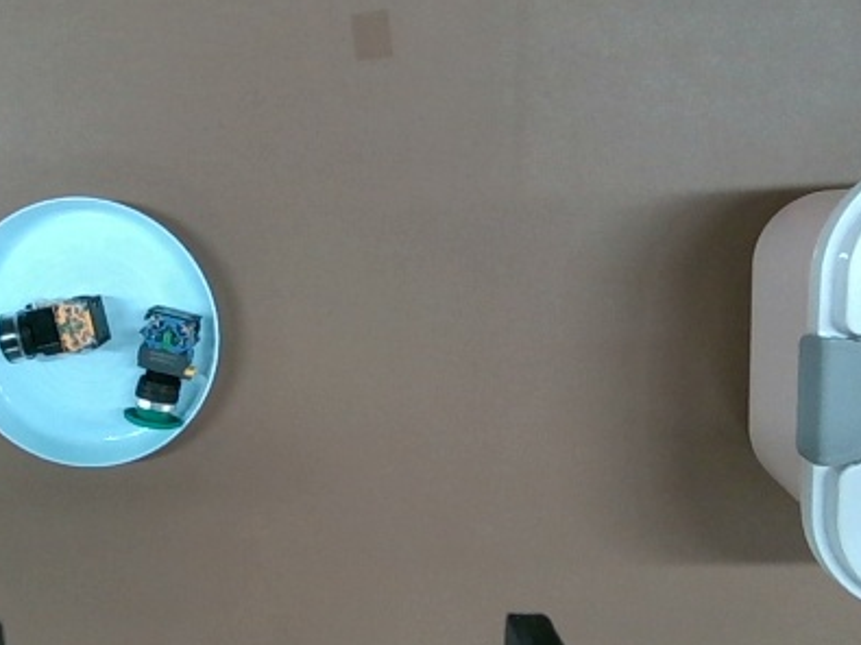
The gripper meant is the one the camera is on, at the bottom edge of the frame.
> Does the orange switch appear on the left or right relative to the tool tip?
left
> How far is the orange switch from me, looking through this camera in centimetres? Leave out the unit.
56.2
